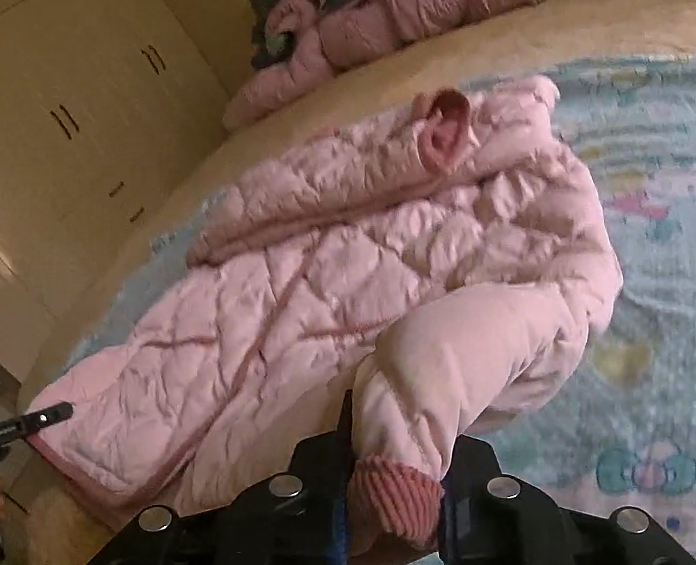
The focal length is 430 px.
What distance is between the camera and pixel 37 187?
5.929 feet

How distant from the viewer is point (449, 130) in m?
0.40

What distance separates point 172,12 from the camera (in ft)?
8.03

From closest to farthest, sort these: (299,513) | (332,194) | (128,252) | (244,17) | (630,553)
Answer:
(630,553)
(299,513)
(332,194)
(128,252)
(244,17)

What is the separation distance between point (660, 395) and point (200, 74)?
3195 millimetres

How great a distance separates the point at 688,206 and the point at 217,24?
2.98 meters

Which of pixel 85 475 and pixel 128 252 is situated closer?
pixel 85 475

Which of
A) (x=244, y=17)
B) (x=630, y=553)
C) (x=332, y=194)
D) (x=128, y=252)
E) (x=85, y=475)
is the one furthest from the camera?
(x=244, y=17)

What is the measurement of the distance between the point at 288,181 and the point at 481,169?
0.21m

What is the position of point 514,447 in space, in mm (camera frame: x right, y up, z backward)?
(85, -86, -199)

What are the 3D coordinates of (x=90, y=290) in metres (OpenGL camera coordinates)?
(-0.783, -0.015, -1.127)

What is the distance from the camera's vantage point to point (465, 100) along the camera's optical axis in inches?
16.40

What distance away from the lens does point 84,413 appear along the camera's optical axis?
35.3cm

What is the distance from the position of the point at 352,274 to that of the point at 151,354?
23.0 cm

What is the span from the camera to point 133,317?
652mm

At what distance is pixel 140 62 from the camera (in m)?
2.29

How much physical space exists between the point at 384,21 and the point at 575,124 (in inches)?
45.38

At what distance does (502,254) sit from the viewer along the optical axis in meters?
0.26

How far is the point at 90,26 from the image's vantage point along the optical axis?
6.469 feet

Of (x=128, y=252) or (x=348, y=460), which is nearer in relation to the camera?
(x=348, y=460)

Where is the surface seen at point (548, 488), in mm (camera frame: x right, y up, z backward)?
(94, -99, -171)

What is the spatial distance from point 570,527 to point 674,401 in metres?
0.16

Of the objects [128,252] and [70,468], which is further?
[128,252]
